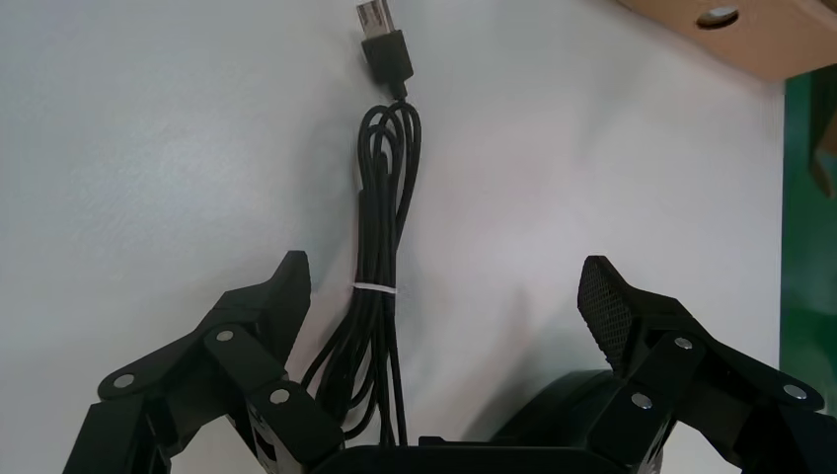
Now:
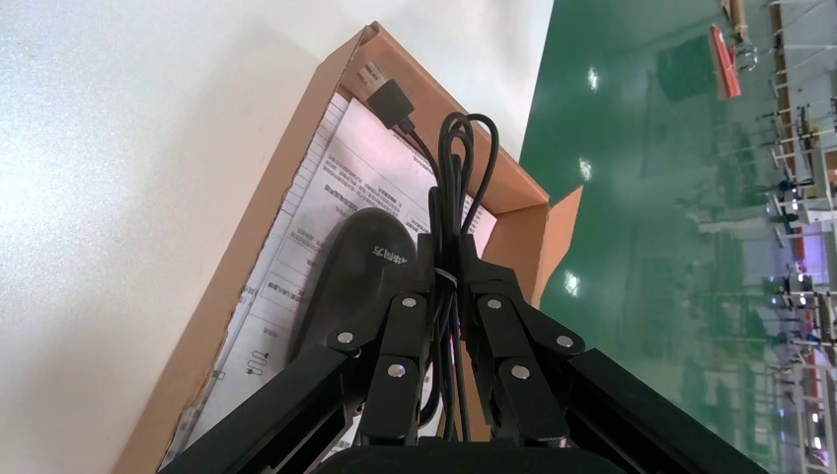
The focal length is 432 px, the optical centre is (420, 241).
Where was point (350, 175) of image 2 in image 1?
out of view
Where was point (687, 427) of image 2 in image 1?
on the gripper
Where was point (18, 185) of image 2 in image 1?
out of view
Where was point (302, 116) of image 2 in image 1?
out of view
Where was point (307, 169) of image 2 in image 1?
out of view
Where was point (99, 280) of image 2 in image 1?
out of view
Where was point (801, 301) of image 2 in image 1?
out of view
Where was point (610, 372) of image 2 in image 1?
on the gripper
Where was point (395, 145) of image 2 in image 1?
out of view
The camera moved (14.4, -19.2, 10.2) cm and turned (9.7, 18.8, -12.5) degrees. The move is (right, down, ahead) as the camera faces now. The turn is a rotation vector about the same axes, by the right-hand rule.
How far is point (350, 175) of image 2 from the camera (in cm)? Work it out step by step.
Same point in image 1: out of view, so can't triangulate
Depth: about 24.3 cm
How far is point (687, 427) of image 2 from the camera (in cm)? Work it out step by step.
Same point in image 1: it moves with the camera, so can't triangulate
Depth: about 7.7 cm
